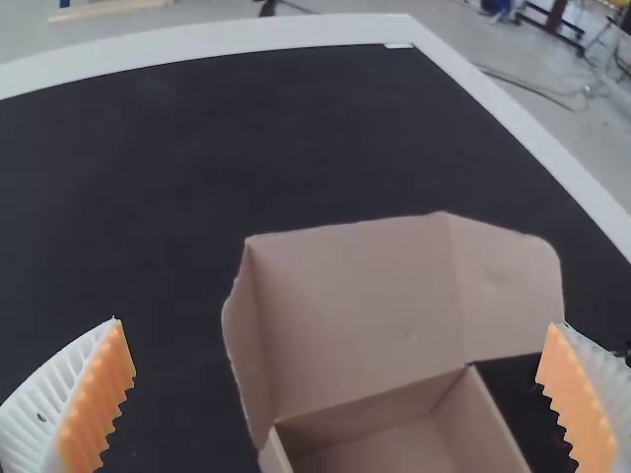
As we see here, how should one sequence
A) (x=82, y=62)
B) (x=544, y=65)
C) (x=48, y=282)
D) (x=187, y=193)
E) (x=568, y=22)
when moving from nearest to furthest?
(x=48, y=282)
(x=187, y=193)
(x=82, y=62)
(x=544, y=65)
(x=568, y=22)

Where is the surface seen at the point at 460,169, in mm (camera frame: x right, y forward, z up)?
(176, 774, 111)

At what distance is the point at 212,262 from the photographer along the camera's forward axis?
0.560 metres

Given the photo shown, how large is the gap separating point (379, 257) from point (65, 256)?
0.349 m

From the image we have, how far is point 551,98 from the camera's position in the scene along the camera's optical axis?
9.776 feet

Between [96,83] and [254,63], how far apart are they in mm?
278

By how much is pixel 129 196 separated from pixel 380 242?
0.351 metres

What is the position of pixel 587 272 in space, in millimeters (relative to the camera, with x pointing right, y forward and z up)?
(341, 681, -36)

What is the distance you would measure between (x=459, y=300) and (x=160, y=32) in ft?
2.637

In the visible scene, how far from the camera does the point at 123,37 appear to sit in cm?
88.1

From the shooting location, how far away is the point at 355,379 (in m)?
0.382

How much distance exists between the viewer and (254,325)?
34.2 centimetres

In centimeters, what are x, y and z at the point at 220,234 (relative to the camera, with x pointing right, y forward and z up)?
(-13.2, 59.1, 1.3)

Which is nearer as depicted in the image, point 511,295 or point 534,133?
point 511,295

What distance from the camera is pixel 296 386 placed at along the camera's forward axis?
1.198 ft

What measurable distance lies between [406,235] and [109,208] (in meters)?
0.366

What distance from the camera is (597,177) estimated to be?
2.443m

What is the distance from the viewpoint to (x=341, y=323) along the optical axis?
380mm

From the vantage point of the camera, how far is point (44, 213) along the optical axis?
55.2 cm

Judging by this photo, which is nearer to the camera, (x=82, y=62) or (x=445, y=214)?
(x=445, y=214)

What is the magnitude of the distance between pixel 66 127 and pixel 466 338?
1.972ft

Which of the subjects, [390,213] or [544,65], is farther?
[544,65]

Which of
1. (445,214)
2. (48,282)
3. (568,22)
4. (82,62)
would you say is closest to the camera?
(445,214)
